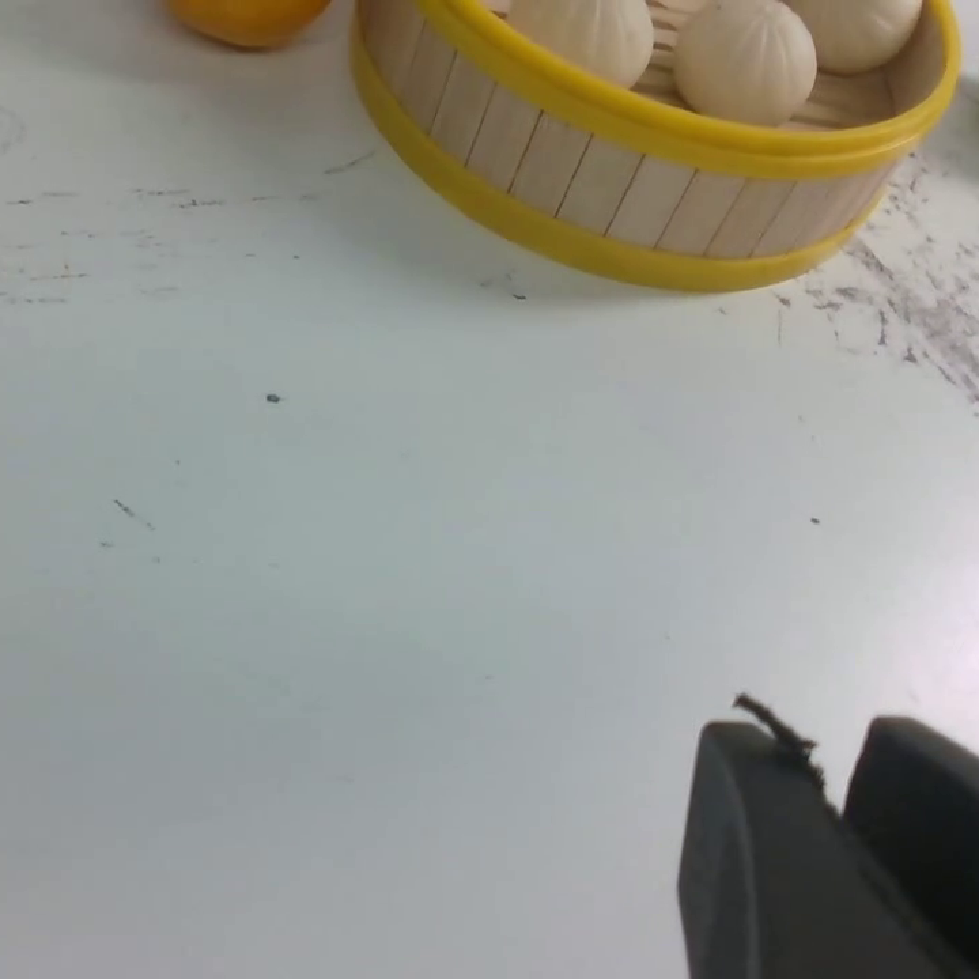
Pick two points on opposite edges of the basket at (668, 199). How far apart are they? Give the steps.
Actual size ≈ 18.1 cm
Edges: (392, 145), (915, 145)
Size in the image = 915 − 392 = 523 px
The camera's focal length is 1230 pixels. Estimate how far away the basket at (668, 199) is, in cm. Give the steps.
Depth = focal length × actual size ÷ size in the image = 1230 × 18.1 ÷ 523 = 42.6 cm
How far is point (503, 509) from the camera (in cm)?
36.8
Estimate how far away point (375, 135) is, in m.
0.455
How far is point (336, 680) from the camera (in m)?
0.324
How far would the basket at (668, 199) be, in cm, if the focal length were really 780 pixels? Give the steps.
Depth = focal length × actual size ÷ size in the image = 780 × 18.1 ÷ 523 = 27.0 cm
